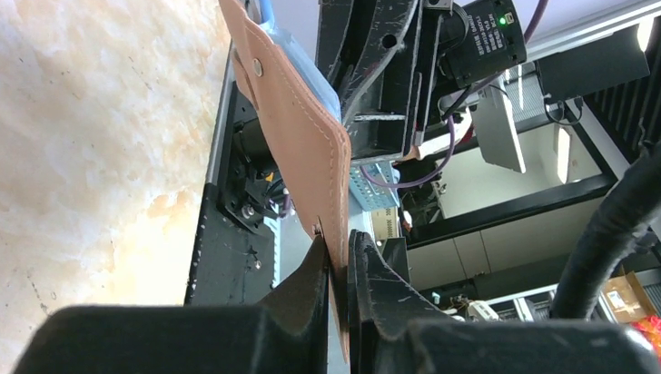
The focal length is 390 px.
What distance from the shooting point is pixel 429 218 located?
200.84 inches

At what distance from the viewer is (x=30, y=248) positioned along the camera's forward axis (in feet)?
0.663

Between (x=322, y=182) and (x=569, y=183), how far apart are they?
473.0 cm

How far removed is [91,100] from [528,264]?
480.4cm

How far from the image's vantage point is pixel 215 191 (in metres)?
0.377

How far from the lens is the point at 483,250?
4.411 m

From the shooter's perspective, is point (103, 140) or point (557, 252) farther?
point (557, 252)

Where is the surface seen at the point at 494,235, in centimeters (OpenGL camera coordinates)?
(184.0, -54.4, -432.3)

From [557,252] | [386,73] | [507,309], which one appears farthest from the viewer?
[557,252]

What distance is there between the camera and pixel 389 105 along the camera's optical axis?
0.226 m

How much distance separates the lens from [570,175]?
4.233m

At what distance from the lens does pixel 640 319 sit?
114.26 inches

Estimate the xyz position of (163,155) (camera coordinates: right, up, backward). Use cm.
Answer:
(-13.6, 2.6, -32.5)

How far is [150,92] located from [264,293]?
0.297m

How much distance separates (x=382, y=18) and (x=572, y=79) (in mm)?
810

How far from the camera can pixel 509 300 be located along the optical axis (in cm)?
381.2

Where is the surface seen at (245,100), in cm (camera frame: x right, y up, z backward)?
(-10.4, 10.6, -48.6)

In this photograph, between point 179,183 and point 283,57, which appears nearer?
point 283,57

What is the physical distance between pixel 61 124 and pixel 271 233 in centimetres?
24.8

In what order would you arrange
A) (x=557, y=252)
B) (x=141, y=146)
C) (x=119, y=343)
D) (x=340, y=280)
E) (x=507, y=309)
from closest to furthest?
(x=119, y=343), (x=340, y=280), (x=141, y=146), (x=507, y=309), (x=557, y=252)

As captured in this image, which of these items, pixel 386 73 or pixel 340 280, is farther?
pixel 386 73

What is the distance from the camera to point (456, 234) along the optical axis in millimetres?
4402

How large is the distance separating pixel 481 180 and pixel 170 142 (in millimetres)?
4917
